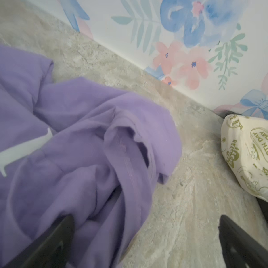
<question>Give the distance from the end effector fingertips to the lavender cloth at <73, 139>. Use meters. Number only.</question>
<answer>0.097</answer>
